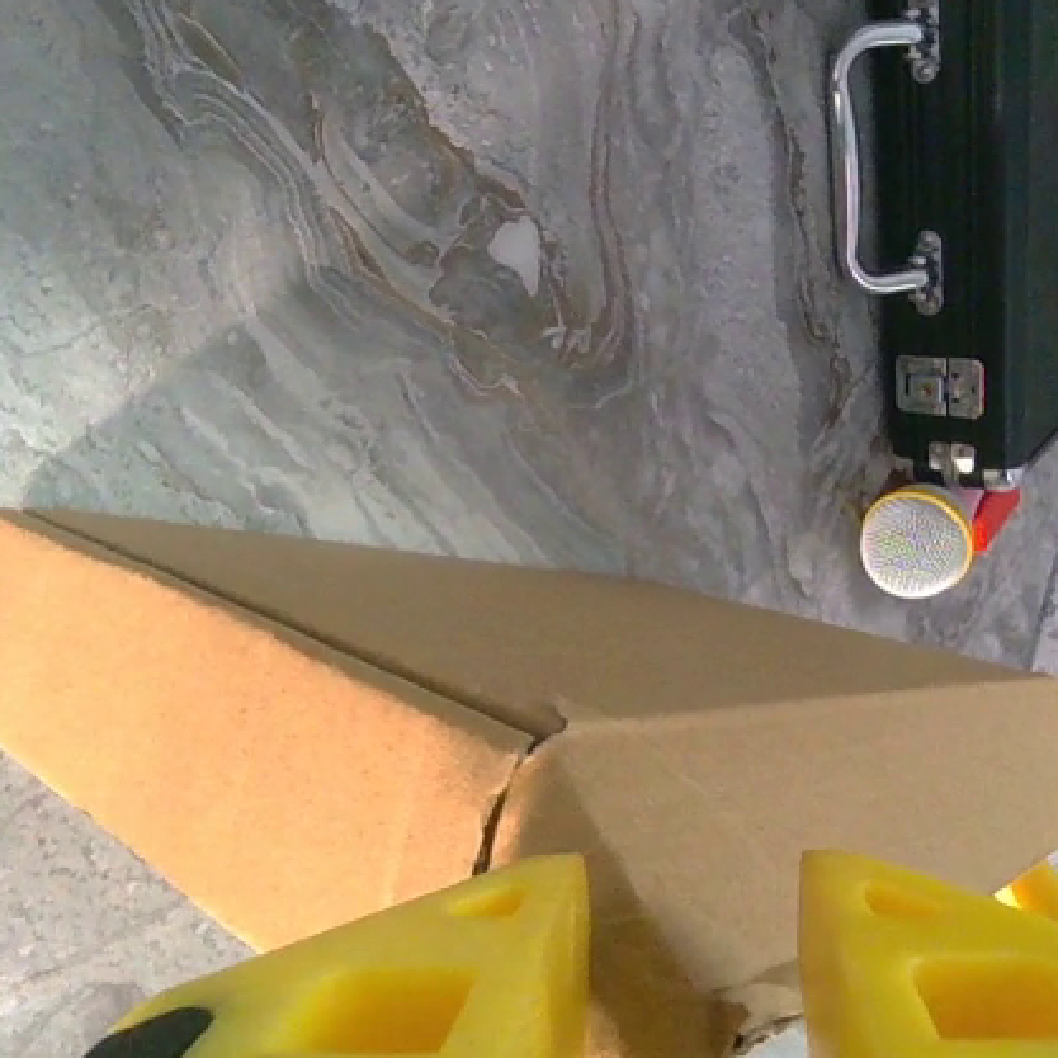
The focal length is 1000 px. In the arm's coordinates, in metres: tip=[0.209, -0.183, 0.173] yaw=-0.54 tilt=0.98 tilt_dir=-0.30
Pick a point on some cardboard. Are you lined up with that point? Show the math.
Cardboard: at (326, 731)
Where the gripper would land, going straight down: (393, 780)
Gap right in the picture: about -0.001 m
Gap up in the picture: about 0.004 m
Picture right, in the arm's axes = (cos(yaw), sin(yaw)) = (cos(-0.54), sin(-0.54)) = (0.858, -0.514)
Picture up, in the arm's axes = (-sin(yaw), cos(yaw)) = (0.514, 0.858)
Move = gap right * picture right + gap up * picture up = -0.001 * (0.858, -0.514) + 0.004 * (0.514, 0.858) = (0.001, 0.004) m
New position = tip + move = (0.209, -0.183) + (0.001, 0.004) = (0.210, -0.179) m
Length of the move = sqrt(0.001^2 + 0.004^2) = 0.004 m
Lined up (within 0.02 m)? 0.004 < 0.02, so yes
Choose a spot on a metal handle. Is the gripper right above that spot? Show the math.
Metal handle: at (907, 34)
Where the gripper would land, going straight down: (393, 780)
Gap right in the picture: about 0.325 m
Gap up in the picture: about 0.149 m
Picture right, in the arm's axes = (cos(yaw), sin(yaw)) = (cos(-0.54), sin(-0.54)) = (0.858, -0.514)
Picture up, in the arm's axes = (-sin(yaw), cos(yaw)) = (0.514, 0.858)
Move = gap right * picture right + gap up * picture up = 0.325 * (0.858, -0.514) + 0.149 * (0.514, 0.858) = (0.355, -0.039) m
New position = tip + move = (0.209, -0.183) + (0.355, -0.039) = (0.564, -0.222) m
Length of the move = sqrt(0.355^2 + (-0.039)^2) = 0.357 m
Lined up (within 0.02 m)? 0.357 >= 0.02, so no
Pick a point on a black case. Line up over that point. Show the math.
Black case: at (1008, 156)
Where the gripper would land, going straight down: (393, 780)
Gap right in the picture: about 0.352 m
Gap up in the picture: about 0.105 m
Picture right, in the arm's axes = (cos(yaw), sin(yaw)) = (cos(-0.54), sin(-0.54)) = (0.858, -0.514)
Picture up, in the arm's axes = (-sin(yaw), cos(yaw)) = (0.514, 0.858)
Move = gap right * picture right + gap up * picture up = 0.352 * (0.858, -0.514) + 0.105 * (0.514, 0.858) = (0.356, -0.091) m
New position = tip + move = (0.209, -0.183) + (0.356, -0.091) = (0.565, -0.274) m
Length of the move = sqrt(0.356^2 + (-0.091)^2) = 0.367 m
Lined up before the move (within 0.02 m)? 0.367 >= 0.02, so no
